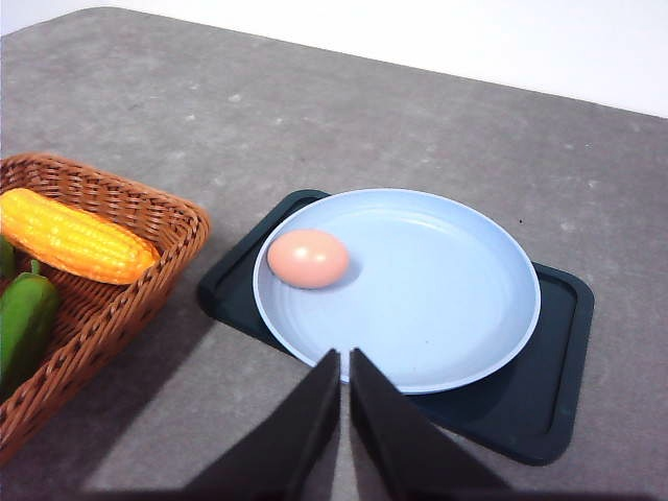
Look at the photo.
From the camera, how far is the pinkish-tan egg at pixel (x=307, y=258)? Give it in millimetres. ~329 mm
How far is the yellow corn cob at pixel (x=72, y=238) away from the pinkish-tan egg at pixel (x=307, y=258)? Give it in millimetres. ~159 mm
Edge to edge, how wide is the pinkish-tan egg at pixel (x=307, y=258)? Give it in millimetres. ~59 mm
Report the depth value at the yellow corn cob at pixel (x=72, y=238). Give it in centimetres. ~32.1 cm
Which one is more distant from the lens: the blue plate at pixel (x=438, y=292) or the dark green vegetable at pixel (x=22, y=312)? the blue plate
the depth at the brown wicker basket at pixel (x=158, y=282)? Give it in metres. ~0.285 m
